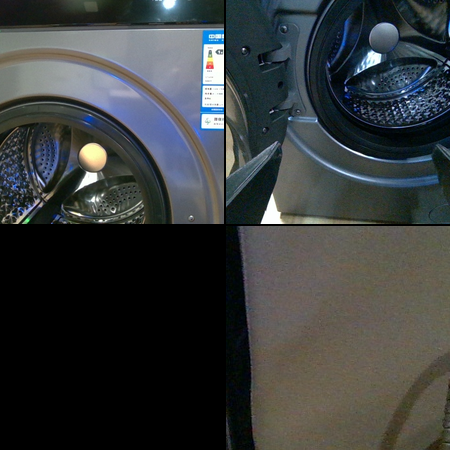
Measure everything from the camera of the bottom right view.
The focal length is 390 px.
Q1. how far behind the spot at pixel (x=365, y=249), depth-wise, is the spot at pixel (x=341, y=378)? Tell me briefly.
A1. Approximately 1.9 inches.

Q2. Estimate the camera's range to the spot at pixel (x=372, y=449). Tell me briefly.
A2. Maybe 13.9 inches.

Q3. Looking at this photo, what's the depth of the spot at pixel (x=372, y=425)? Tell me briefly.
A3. Estimated at 13.4 inches.

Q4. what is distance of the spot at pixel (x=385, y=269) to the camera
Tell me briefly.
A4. 11.0 inches from the camera.

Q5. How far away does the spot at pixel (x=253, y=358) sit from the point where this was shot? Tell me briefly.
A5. 12.4 inches.

